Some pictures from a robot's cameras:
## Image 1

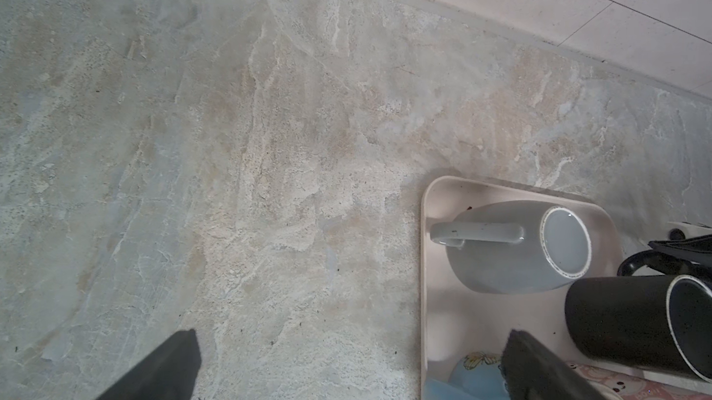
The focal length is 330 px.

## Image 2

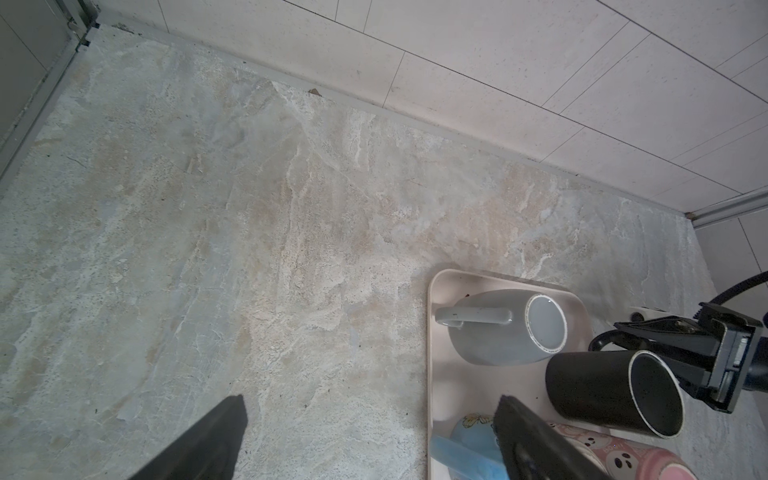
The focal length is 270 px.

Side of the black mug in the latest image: right.
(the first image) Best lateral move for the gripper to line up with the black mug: right.
